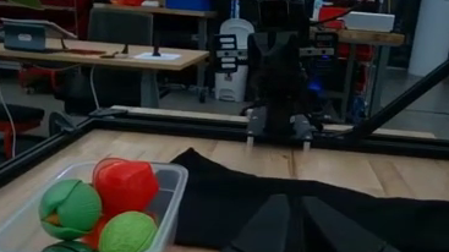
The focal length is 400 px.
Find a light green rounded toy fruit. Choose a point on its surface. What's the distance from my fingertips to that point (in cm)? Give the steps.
Where the fingertips would meet: at (297, 218), depth ~ 11.0 cm
Light green rounded toy fruit: at (129, 231), depth ~ 31.5 cm
Forward = object depth - fingertip depth = 31.5 - 11.0 = 20.5 cm
Right of the fingertips ~ -11.5 cm
Down from the fingertips ~ 4.6 cm
Distance = sqrt(forward**2 + right**2 + down**2) = sqrt(20.5**2 + (-11.5)**2 + 4.6**2) = 24.0 cm
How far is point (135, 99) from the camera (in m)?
2.648
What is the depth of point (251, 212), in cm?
50.3
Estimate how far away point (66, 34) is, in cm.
240.0
